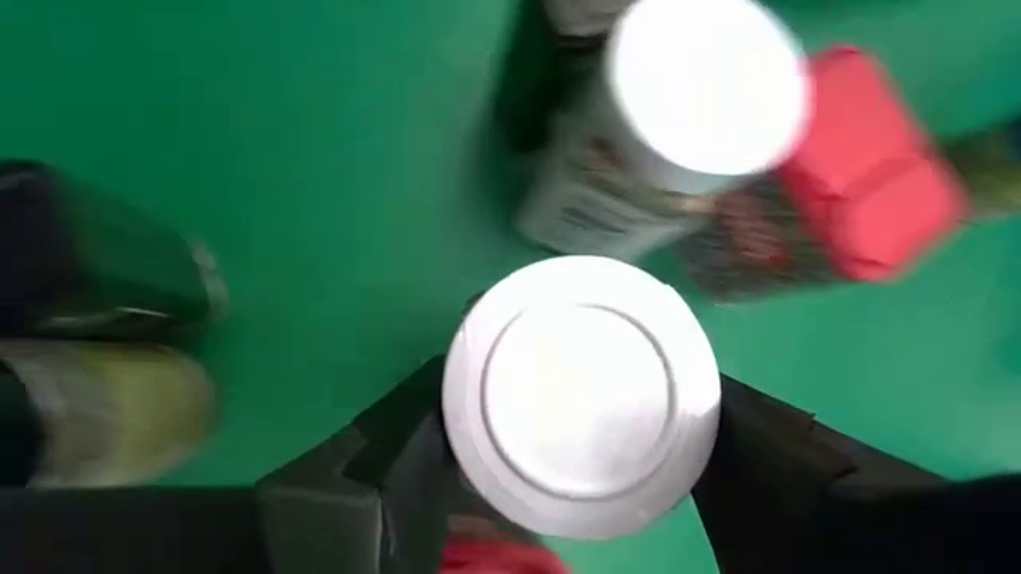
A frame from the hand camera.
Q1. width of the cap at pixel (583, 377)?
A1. Around 4.4 centimeters

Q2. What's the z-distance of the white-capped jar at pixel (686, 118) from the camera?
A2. Around 11.3 centimeters

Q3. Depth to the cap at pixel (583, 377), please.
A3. Around 8.2 centimeters

